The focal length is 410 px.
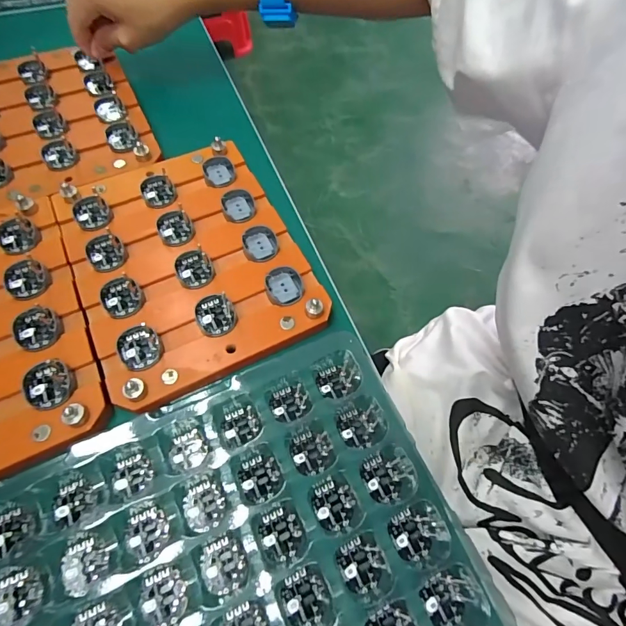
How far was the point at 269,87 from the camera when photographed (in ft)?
4.66

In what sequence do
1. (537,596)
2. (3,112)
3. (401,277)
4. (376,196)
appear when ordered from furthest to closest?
(376,196)
(401,277)
(3,112)
(537,596)

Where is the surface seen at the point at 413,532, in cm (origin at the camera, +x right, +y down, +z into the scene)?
(5.5, 12.0, 23.4)

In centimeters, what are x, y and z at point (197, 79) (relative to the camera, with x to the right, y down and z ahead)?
(-12.1, -24.6, 41.7)

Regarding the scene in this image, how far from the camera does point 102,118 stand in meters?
0.35

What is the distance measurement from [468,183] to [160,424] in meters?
1.33

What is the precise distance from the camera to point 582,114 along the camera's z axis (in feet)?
0.70

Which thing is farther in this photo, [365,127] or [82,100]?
[365,127]

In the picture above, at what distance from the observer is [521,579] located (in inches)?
12.58

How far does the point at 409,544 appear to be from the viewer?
0.760ft

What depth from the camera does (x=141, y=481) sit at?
240 mm

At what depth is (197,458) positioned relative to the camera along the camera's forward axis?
247mm

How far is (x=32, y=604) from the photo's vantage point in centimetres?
21.4

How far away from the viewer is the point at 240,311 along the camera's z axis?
279 millimetres

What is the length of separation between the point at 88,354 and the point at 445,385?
0.913 ft

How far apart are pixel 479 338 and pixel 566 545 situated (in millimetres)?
167

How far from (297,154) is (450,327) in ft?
3.66

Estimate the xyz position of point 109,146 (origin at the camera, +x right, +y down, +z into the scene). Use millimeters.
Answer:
(-170, -140, 337)

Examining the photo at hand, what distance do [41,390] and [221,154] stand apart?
21.7 centimetres

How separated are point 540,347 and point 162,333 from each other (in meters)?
0.26

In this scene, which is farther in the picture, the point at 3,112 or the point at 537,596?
the point at 3,112

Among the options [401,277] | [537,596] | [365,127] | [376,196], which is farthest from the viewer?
[365,127]

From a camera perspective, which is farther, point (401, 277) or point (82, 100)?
point (401, 277)
